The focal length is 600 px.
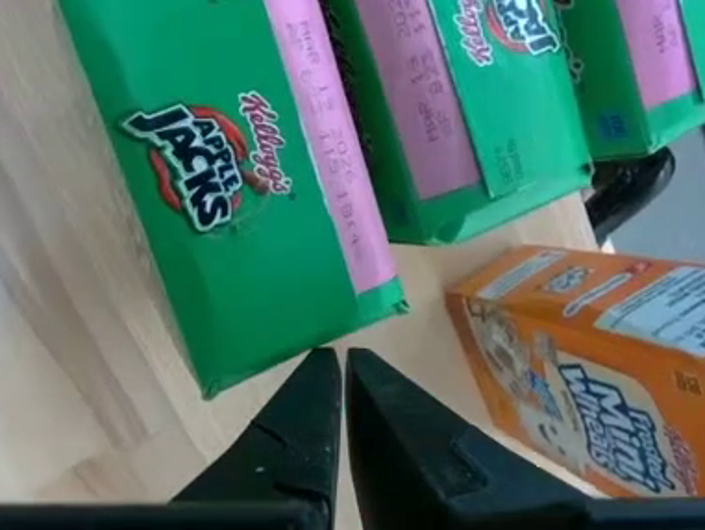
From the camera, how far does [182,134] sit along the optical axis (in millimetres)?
91

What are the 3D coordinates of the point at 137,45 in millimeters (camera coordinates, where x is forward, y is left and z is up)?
(88, 32, 33)

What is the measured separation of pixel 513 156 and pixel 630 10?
0.041 metres

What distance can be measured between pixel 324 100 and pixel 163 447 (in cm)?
20.9

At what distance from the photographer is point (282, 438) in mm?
71

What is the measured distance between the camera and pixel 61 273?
0.781ft

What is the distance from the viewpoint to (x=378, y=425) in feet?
0.260

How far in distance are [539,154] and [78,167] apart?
5.96 inches

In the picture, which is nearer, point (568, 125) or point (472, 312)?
point (568, 125)

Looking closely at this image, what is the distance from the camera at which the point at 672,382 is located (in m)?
0.157

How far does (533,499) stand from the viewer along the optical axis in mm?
60

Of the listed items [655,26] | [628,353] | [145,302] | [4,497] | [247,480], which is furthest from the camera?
[4,497]

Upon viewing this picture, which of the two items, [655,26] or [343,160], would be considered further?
[655,26]

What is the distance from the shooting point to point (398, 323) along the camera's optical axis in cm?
25.1

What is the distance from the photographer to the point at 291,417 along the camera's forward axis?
3.01 inches

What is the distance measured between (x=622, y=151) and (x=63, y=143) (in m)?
0.166

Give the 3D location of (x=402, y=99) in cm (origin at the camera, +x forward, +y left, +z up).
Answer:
(10.7, -0.8, 2.9)

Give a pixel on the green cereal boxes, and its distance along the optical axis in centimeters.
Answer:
(235,152), 9.4 centimeters
